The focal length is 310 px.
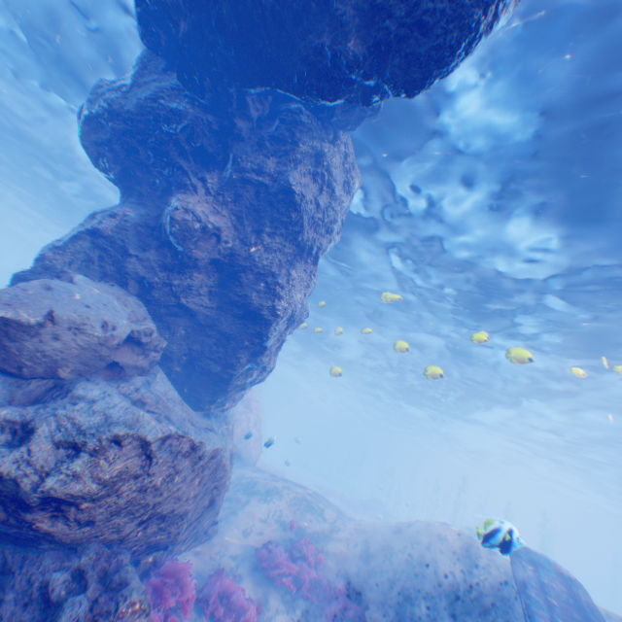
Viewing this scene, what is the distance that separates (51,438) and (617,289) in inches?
628

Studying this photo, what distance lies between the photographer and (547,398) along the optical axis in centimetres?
2091

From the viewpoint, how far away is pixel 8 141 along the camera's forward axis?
19.5m

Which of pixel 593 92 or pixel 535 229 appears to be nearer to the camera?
pixel 593 92

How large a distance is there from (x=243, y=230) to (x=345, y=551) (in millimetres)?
11490

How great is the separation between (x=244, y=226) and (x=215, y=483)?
6.74 metres

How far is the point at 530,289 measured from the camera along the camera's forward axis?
12.5 m

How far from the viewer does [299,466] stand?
49781mm

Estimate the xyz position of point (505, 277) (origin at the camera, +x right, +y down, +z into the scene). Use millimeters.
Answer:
(7812, -1344, 12469)

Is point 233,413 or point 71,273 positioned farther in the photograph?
point 233,413

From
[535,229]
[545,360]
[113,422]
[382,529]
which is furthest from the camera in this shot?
[545,360]

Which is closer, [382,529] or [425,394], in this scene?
[382,529]

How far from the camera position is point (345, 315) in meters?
22.2

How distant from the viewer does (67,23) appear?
10.3 meters

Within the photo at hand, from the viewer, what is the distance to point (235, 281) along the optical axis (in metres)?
8.84

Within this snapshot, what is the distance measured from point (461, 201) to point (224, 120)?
7612 mm

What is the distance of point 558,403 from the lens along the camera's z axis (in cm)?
2091

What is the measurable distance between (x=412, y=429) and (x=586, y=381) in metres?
39.9

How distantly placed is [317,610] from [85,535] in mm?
7365

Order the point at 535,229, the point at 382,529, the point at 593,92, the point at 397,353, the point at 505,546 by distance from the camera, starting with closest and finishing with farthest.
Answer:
1. the point at 505,546
2. the point at 593,92
3. the point at 535,229
4. the point at 382,529
5. the point at 397,353

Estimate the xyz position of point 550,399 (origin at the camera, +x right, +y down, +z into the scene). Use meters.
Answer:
(16.07, 5.96, 20.86)

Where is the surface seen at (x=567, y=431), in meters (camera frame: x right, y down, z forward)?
(20.34, 9.53, 24.70)

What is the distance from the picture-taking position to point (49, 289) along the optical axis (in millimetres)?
5863
